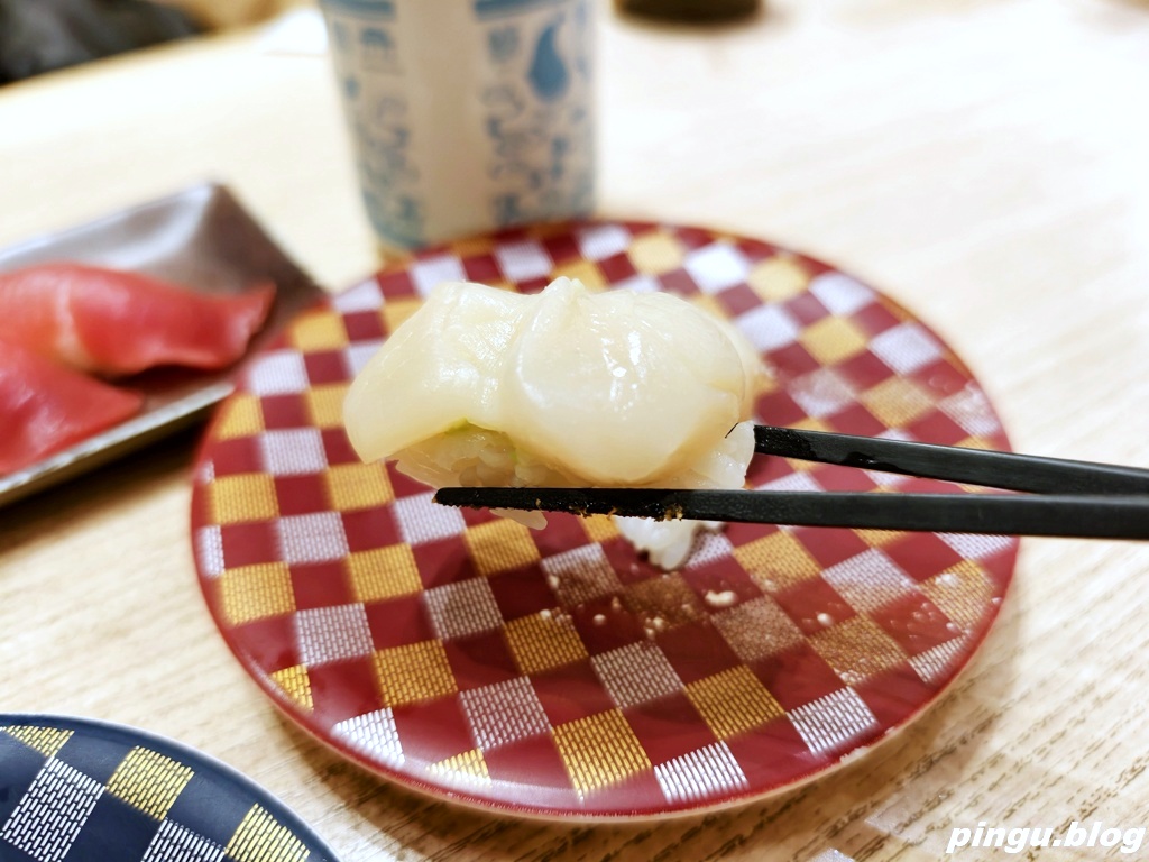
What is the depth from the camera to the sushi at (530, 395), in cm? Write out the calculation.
Opposite edges: (351, 382), (765, 382)
Physical size across the view: about 6.7 cm
Size in the image = 765 - 351 = 414 px
Focal length: about 760 px
Depth = focal length * physical size / size in the image = 760 * 6.7 / 414 = 12.3 cm
